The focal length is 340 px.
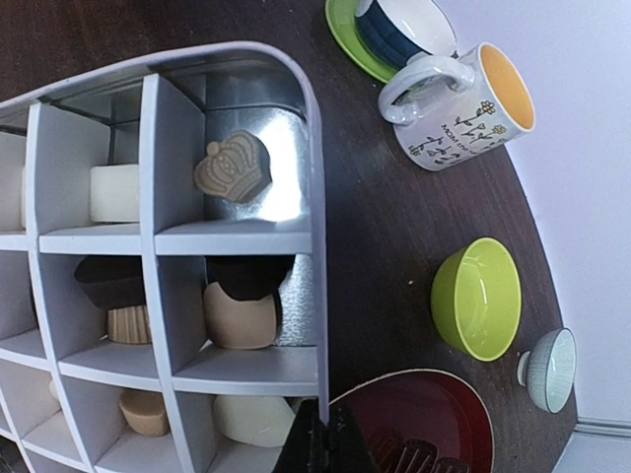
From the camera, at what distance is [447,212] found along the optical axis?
0.338 metres

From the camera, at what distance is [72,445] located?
0.282ft

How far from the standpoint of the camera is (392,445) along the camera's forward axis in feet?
0.833

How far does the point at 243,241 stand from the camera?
7.7cm

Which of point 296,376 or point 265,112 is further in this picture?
point 265,112

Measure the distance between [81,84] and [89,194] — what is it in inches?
1.78

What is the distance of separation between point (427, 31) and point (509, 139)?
0.170 metres

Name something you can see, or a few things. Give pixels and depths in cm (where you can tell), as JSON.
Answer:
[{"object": "green saucer", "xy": [345, 33], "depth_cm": 29.4}, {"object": "white divided box", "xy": [313, 147]}, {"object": "blue cup", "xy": [394, 30], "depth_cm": 25.9}, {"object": "flowered mug", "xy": [458, 103], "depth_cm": 23.9}, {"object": "lime bowl", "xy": [476, 299], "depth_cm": 31.8}, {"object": "red plate", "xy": [433, 409], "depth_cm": 28.4}]

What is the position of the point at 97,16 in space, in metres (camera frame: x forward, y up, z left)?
(0.194, 0.182, 0.186)

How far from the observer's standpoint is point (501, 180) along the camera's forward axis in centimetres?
41.2

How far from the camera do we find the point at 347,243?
270 mm

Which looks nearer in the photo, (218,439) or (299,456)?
(299,456)

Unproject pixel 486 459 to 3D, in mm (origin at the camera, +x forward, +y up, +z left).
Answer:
(283, -252, -186)

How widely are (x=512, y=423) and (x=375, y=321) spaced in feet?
0.957

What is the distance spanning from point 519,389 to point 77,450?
475 mm

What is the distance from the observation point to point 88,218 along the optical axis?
0.335 feet

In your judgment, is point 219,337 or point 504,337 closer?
point 219,337

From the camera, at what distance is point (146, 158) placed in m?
0.078
